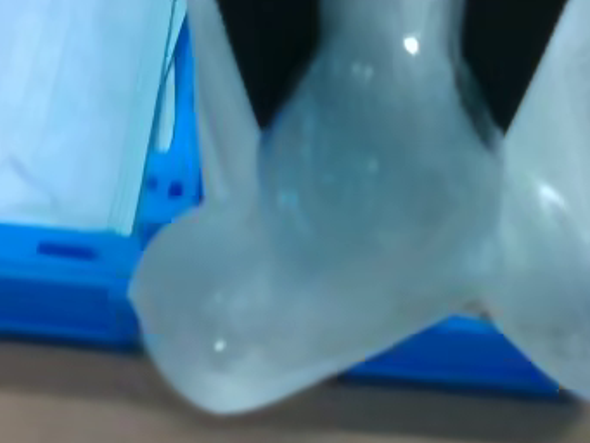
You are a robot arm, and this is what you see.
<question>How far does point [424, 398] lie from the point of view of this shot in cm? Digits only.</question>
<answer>40.9</answer>
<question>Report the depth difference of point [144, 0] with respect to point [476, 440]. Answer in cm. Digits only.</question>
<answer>10.1</answer>
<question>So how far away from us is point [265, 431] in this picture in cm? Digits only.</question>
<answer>39.6</answer>
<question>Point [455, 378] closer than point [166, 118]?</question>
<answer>Yes.</answer>
